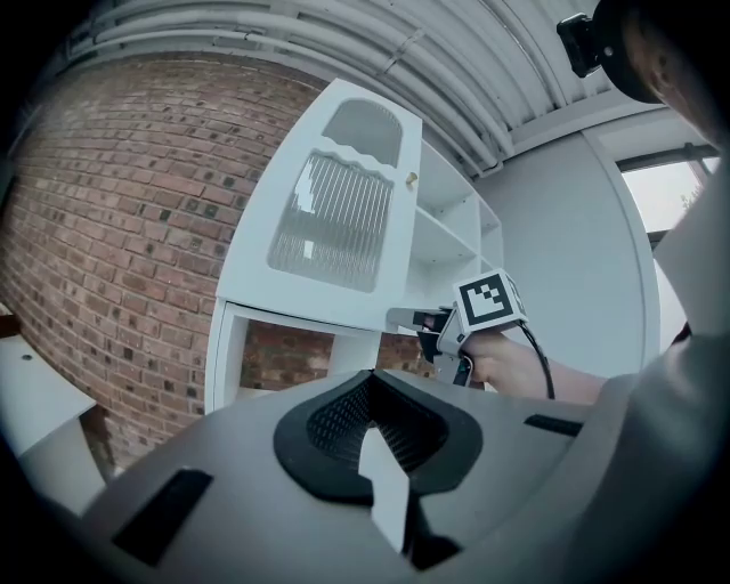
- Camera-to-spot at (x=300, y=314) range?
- Somewhere near 260mm.
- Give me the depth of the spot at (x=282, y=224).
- I'd say 250mm.
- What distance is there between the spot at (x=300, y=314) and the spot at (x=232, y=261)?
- About 130mm.
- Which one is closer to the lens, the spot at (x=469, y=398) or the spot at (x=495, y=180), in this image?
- Pretty sure it's the spot at (x=469, y=398).
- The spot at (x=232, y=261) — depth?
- It's 210mm away.
